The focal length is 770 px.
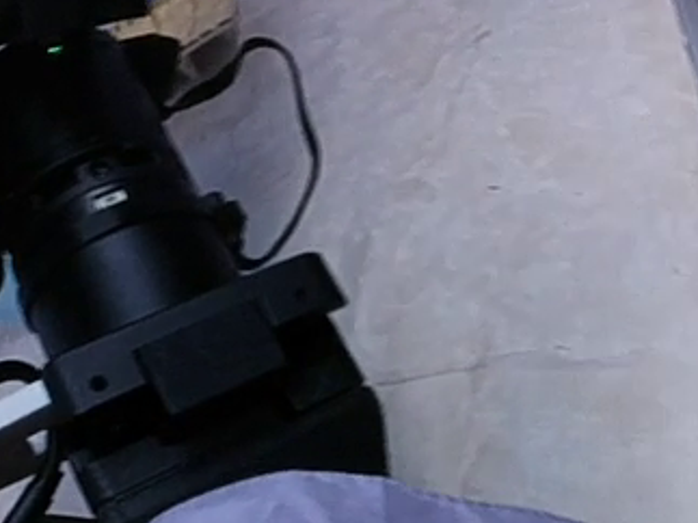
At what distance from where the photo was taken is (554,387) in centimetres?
22.5

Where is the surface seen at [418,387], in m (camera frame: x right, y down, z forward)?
(0.023, 0.042, 0.254)

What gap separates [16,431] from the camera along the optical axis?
156mm

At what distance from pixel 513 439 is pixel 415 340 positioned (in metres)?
0.06

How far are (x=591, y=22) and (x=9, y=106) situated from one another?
251 mm

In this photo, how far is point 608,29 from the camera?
317 mm

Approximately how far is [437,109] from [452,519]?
258 mm

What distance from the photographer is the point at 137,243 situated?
0.17m

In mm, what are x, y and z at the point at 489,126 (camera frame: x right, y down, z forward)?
(59, -58, 318)

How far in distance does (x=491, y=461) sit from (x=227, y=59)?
0.37 m

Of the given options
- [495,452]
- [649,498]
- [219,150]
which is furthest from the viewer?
[219,150]

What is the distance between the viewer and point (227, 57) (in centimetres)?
51.1

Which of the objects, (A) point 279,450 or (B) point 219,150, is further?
(B) point 219,150

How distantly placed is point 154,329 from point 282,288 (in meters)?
0.03

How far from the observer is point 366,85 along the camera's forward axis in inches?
15.42

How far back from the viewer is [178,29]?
1.874 feet

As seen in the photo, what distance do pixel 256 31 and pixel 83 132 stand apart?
358 mm

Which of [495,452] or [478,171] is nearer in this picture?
[495,452]

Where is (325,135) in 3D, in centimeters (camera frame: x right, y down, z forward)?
(-1.2, -6.4, 38.3)

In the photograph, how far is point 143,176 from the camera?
187 millimetres

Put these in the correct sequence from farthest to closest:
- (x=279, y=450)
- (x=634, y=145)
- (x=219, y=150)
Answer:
(x=219, y=150) → (x=634, y=145) → (x=279, y=450)

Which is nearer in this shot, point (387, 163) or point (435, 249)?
point (435, 249)

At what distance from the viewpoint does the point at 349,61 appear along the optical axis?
419 millimetres
